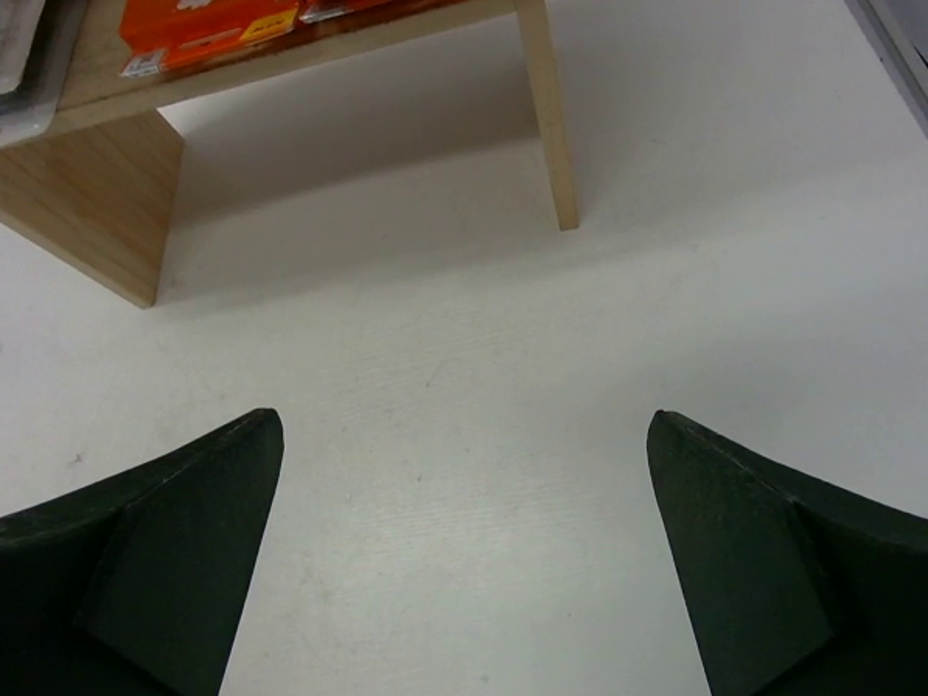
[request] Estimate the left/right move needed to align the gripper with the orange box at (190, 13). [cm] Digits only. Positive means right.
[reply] -14
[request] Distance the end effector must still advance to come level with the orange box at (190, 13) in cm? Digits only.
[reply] 24
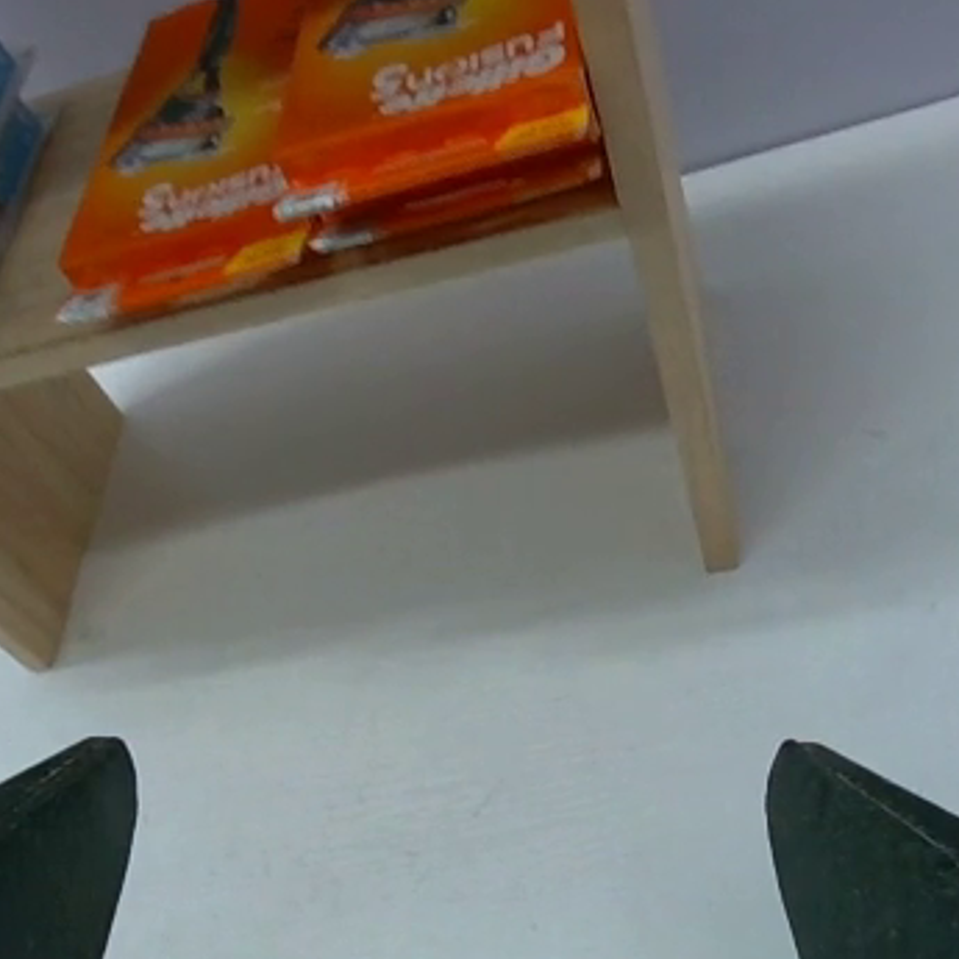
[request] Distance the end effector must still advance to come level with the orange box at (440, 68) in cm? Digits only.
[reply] 27
